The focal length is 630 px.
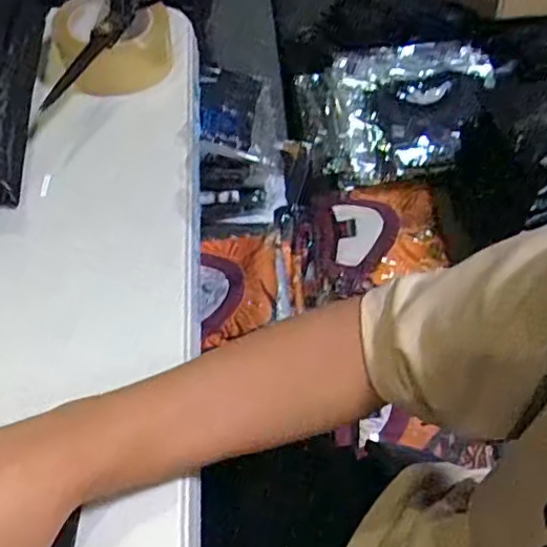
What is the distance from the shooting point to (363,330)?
444mm

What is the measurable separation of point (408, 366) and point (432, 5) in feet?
3.893

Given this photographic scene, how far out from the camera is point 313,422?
42.8 centimetres

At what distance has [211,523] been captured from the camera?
55.6cm

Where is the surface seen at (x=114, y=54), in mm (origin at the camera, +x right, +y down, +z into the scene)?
(-158, -218, 636)

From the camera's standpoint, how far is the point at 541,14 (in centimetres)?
120.9

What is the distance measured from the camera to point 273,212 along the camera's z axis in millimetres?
974

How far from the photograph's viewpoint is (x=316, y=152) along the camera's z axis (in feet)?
3.492

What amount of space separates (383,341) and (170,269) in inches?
8.07

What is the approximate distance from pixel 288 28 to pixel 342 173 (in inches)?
25.96

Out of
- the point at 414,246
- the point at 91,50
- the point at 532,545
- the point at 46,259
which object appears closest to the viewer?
the point at 532,545

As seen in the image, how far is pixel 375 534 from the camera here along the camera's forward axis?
0.538 meters

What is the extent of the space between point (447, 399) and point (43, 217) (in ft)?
1.212

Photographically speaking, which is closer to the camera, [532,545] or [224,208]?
[532,545]

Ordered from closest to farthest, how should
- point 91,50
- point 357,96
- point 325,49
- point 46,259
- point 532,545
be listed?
point 532,545
point 46,259
point 91,50
point 357,96
point 325,49

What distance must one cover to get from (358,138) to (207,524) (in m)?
0.677

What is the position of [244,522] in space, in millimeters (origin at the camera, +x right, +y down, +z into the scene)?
(-26, 222, 561)

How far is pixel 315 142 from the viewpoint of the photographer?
1077mm

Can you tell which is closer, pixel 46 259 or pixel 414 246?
pixel 46 259

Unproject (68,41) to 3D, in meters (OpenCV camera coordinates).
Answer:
(-0.198, -0.225, 0.620)

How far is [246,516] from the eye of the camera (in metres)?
0.564

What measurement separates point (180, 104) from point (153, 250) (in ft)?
0.559

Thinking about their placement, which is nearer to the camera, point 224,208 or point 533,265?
point 533,265
